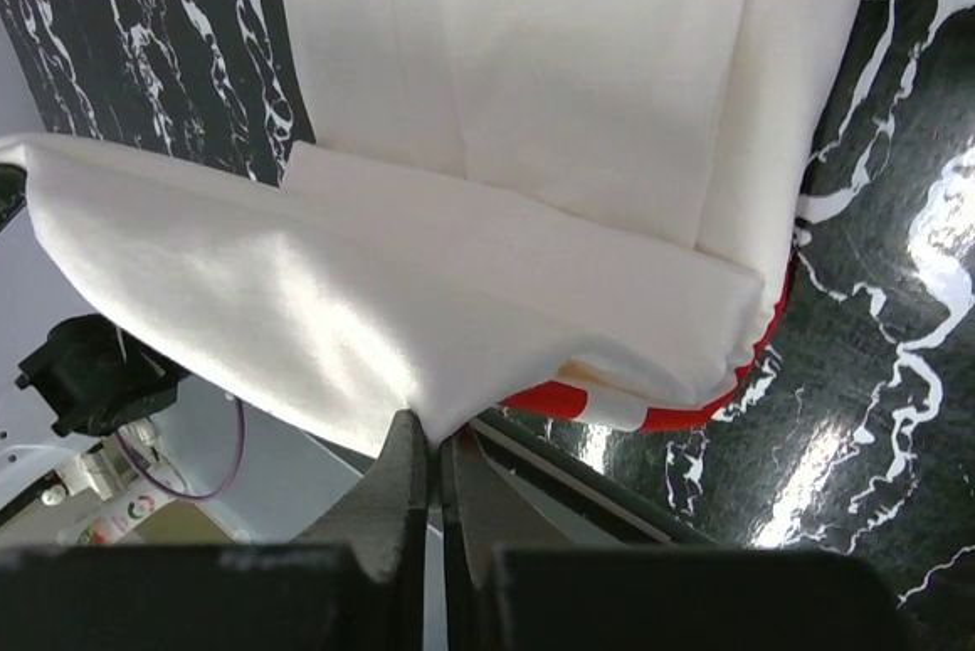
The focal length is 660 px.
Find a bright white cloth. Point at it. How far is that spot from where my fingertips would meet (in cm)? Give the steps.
Where the fingertips would meet: pixel (436, 421), depth ≈ 14.9 cm
Bright white cloth: pixel (565, 116), depth ≈ 25.4 cm
Forward = object depth - fingertip depth = 25.4 - 14.9 = 10.5 cm
Right of the fingertips ≈ 4.9 cm
Down from the fingertips ≈ -10.4 cm
Straight-line distance = sqrt(forward^2 + right^2 + down^2) = sqrt(10.5^2 + 4.9^2 + (-10.4)^2) = 15.6 cm
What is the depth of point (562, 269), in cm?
25.1
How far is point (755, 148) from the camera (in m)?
0.211
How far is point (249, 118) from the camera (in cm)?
40.3
